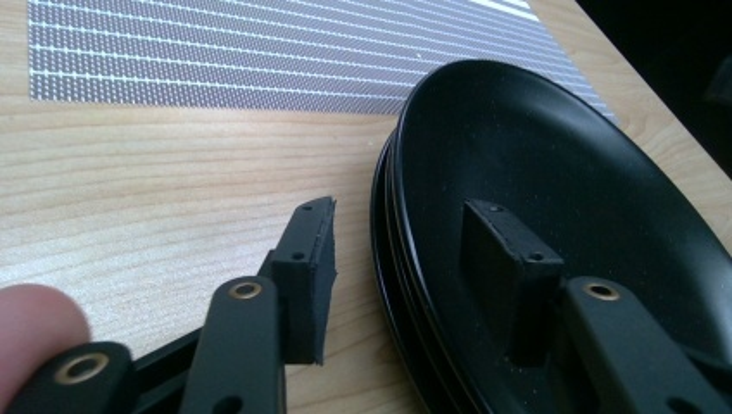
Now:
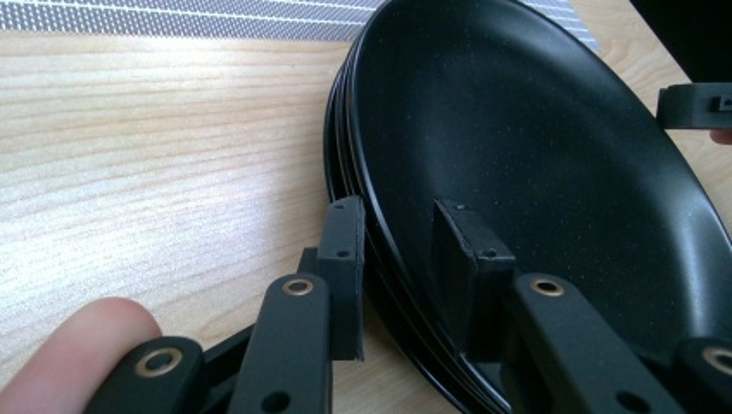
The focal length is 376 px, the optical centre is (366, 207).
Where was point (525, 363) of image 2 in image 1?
on the gripper
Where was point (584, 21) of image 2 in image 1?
[601, 97]
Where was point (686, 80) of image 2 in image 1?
[704, 154]
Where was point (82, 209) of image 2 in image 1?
[134, 276]
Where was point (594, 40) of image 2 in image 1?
[613, 114]
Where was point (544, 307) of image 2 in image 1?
on the gripper
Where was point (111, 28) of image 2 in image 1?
[174, 101]
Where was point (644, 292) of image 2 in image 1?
hidden
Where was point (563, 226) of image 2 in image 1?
hidden
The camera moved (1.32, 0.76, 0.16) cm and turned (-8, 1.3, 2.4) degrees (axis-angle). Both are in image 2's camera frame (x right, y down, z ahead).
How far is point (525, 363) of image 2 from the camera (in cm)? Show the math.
Match in image 1: it moves with the camera, so can't triangulate
Depth ≈ 6.7 cm
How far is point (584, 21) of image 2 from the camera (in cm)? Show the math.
Match in image 1: (601, 97)
Lens distortion: small
Without the rotation = (601, 97) rotated by (8, -1.3, -2.4) degrees = (596, 29)
Shift in x = 596 - 584 = 12 px
Pixels from centre = 596 - 366 = 230 px
Depth = (focal length * move right - pixels from centre * move ahead) / shift = (376 * 1.32 - 230 * 0.16) / 12 = (496.32 - 36.8) / 12 = 459.52 / 12 = 38.3 cm
